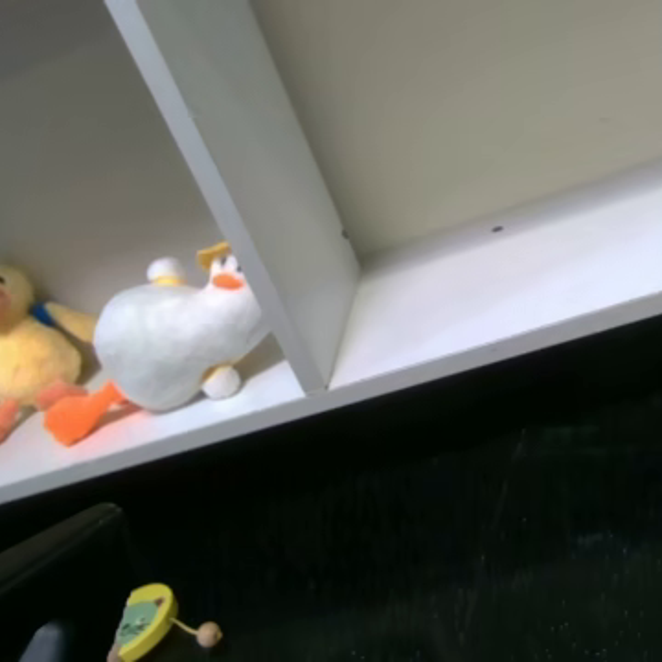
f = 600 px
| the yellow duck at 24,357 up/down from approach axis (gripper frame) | down 14.1 cm |
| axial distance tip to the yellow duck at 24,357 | 28.8 cm |
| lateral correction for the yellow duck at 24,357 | left |
